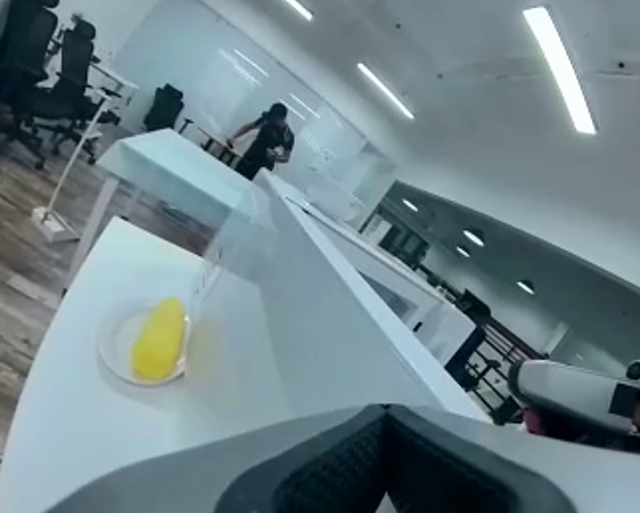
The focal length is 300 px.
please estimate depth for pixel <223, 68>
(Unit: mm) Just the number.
4686

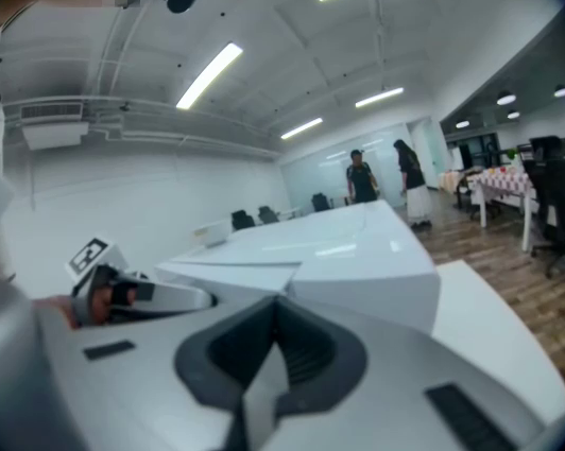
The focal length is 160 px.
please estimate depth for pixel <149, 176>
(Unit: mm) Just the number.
2409

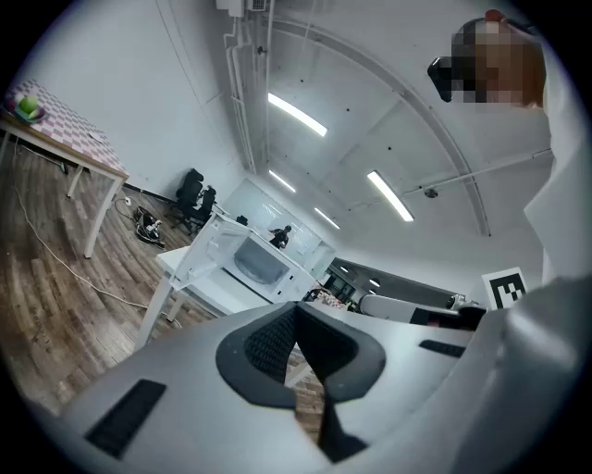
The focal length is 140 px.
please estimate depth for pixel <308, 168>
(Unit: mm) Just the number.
4917

